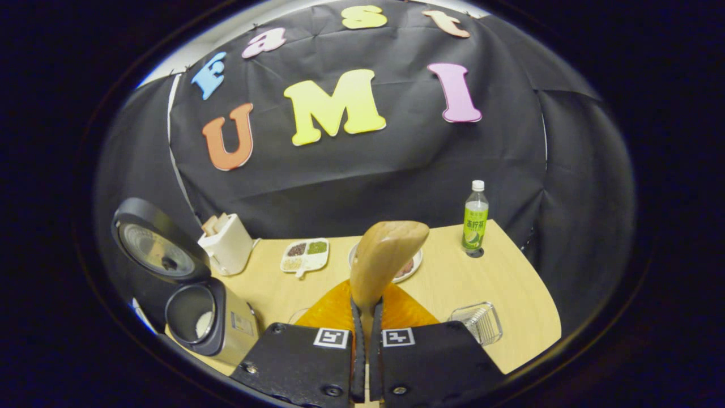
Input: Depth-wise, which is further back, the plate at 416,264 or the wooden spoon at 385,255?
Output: The farther one is the plate.
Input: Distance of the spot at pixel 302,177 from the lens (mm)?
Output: About 669 millimetres from the camera.
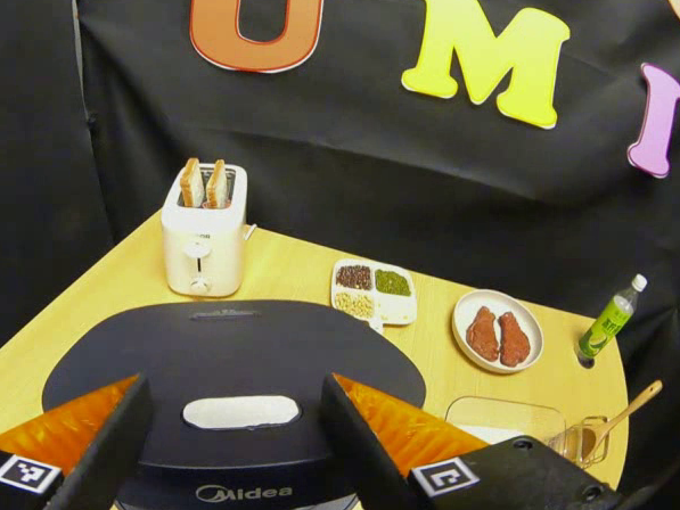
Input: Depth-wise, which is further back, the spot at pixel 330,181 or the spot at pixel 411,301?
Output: The farther one is the spot at pixel 330,181.
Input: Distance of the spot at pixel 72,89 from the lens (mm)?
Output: About 597 millimetres from the camera.
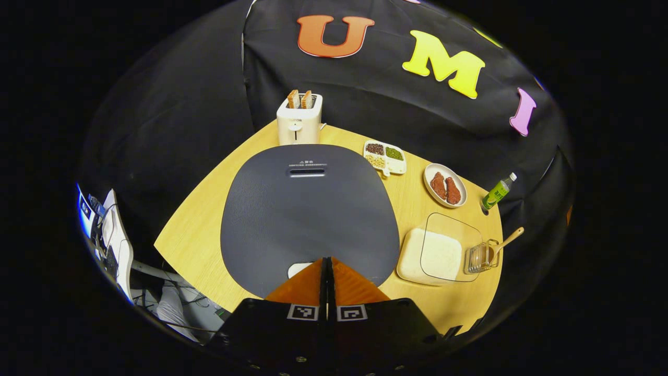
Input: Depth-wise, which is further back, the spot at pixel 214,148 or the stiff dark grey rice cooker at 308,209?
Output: The farther one is the spot at pixel 214,148.
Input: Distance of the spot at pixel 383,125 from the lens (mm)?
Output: About 629 millimetres from the camera.
